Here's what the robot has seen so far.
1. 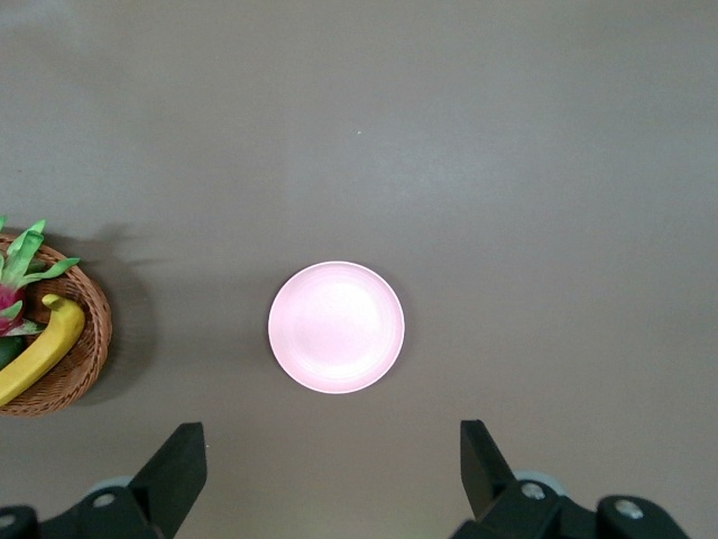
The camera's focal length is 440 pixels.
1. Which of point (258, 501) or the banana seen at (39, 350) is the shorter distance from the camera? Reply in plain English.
Looking at point (258, 501) and the banana seen at (39, 350), what sits nearer the lens is the banana seen at (39, 350).
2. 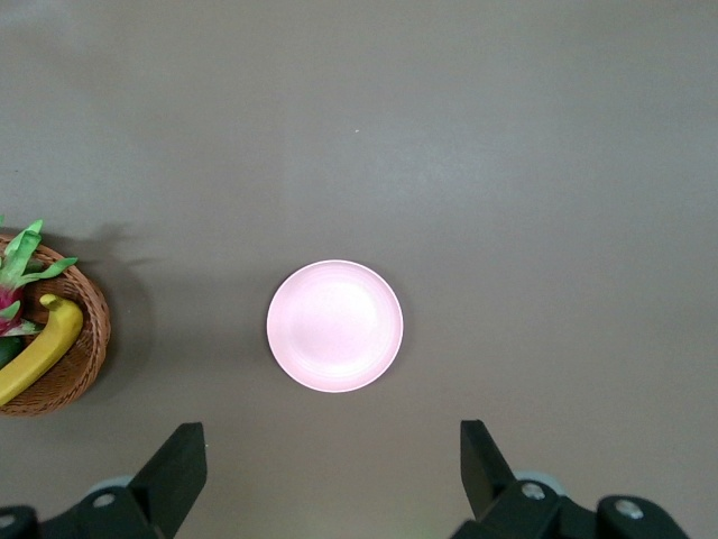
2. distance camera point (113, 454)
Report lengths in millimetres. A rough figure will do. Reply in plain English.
Along the camera's viewing axis, point (113, 454) is 667 mm out.
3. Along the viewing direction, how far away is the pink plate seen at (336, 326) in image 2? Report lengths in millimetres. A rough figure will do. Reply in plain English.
The range from the camera to the pink plate seen at (336, 326) in image 2 is 645 mm.
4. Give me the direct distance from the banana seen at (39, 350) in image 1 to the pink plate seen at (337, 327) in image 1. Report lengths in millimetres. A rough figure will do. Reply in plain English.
A string stretched from the banana seen at (39, 350) in image 1 to the pink plate seen at (337, 327) in image 1 would measure 407 mm.
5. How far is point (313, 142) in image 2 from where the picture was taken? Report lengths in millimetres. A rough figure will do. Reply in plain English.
Point (313, 142) in image 2 has a depth from the camera of 617 mm.
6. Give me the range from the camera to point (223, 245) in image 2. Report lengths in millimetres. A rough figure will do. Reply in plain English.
The distance from the camera to point (223, 245) in image 2 comes out to 632 mm.
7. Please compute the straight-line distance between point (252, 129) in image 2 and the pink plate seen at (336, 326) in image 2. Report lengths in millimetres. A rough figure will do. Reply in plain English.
distance from point (252, 129) in image 2 to the pink plate seen at (336, 326) in image 2 is roughly 306 mm
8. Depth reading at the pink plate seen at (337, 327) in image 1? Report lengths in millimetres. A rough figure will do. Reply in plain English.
In camera coordinates, the pink plate seen at (337, 327) in image 1 has a depth of 646 mm.
